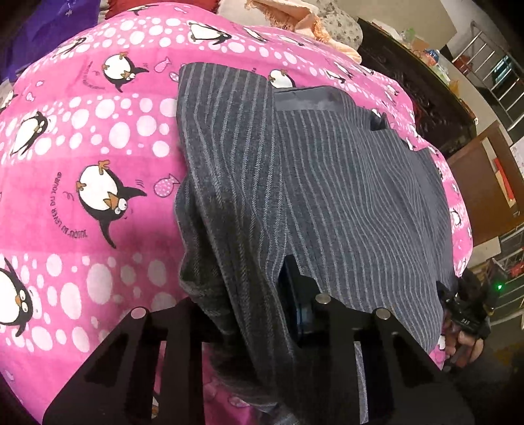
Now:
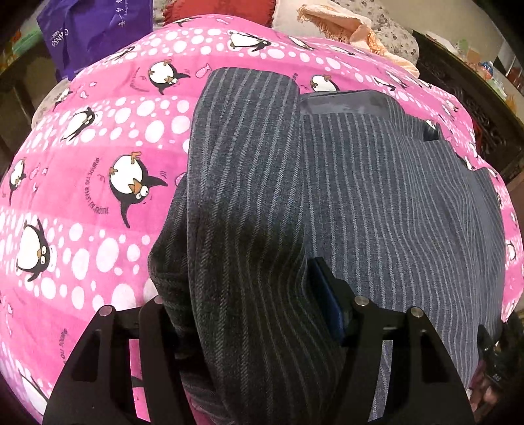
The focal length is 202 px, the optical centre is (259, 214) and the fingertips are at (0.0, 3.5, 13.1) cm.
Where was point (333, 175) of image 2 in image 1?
[301, 169]
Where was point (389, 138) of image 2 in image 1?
[346, 132]
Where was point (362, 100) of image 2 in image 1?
[321, 97]
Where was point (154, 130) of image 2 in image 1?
[118, 133]
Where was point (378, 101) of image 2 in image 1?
[334, 97]
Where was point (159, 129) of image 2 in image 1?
[124, 132]
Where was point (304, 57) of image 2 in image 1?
[263, 52]
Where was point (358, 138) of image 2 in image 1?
[320, 133]
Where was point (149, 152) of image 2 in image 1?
[118, 160]
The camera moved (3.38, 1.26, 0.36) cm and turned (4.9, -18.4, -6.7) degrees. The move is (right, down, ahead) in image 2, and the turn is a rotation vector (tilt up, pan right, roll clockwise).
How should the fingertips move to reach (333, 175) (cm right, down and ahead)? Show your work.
Match in image 1: (301, 169)
Lens distortion: small
Corrected for the turn = (301, 169) rotated by (-4.9, 18.4, 6.7) degrees = (380, 192)
Disparity in x = 380 - 333 = 47 px
Pixels from centre = 380 - 259 = 121 px
Depth = (focal length * move right - pixels from centre * move ahead) / disparity = (202 * 3.38 - 121 * 0.36) / 47 = (682.76 - 43.56) / 47 = 639.2 / 47 = 13.6 cm
Right of the camera ~ 5.3 cm
Down from the camera ~ -2.8 cm
From the fingertips = (right, down, depth) - fingertips = (5.3, -2.8, 13.6) - (0.0, 3.5, 13.1) = (5.3, -6.3, 0.5) cm
Between the fingers? no
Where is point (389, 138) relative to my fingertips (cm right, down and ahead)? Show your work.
Match in image 1: (346, 132)
Lens distortion: too large to triangulate
Estimated depth ~ 14.9 cm
Right of the camera ~ 12.0 cm
Down from the camera ~ -7.0 cm
From the fingertips = (right, down, depth) - fingertips = (12.0, -7.0, 14.9) - (0.0, 3.5, 13.1) = (12.0, -10.5, 1.8) cm
Between the fingers? no
